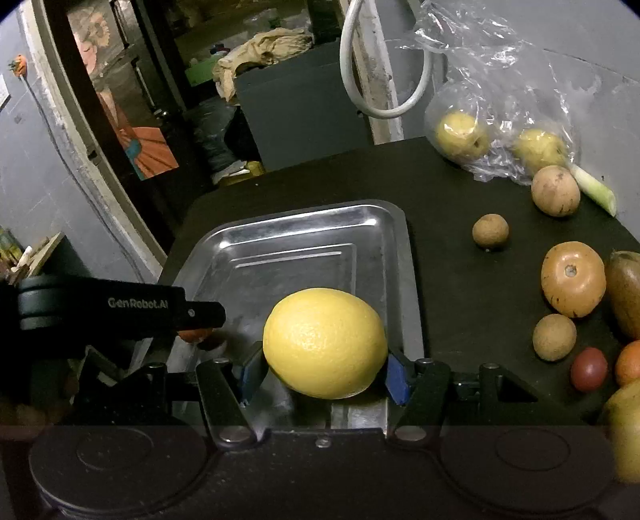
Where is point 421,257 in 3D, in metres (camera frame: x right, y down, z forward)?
(0.073, -0.013, 0.218)

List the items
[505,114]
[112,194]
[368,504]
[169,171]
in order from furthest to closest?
1. [169,171]
2. [112,194]
3. [505,114]
4. [368,504]

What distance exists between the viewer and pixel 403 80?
0.518 meters

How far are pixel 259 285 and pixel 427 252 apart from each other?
0.135 metres

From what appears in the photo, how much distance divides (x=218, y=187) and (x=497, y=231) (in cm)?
152.2

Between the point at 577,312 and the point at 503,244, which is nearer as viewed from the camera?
the point at 577,312

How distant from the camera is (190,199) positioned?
4.870ft

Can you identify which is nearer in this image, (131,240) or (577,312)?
(577,312)

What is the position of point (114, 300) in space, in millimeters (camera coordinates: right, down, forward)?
(-81, 10, 94)

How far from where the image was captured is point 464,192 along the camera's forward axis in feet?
0.859

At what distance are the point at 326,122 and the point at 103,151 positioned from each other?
0.722m

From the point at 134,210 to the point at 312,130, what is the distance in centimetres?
63.8

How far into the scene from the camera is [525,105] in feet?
0.693

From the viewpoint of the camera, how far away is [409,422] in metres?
0.060

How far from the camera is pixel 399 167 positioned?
0.321 meters

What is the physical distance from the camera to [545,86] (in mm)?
191

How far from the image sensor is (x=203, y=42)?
4.204ft

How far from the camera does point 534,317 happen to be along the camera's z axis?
6.15 inches

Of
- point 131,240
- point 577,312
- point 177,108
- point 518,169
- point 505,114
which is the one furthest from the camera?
point 177,108

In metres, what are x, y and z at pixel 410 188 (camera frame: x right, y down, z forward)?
(0.087, -0.088, 0.286)

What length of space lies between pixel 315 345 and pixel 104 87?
1764 millimetres

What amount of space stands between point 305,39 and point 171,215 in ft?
4.016

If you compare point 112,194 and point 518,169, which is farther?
point 112,194
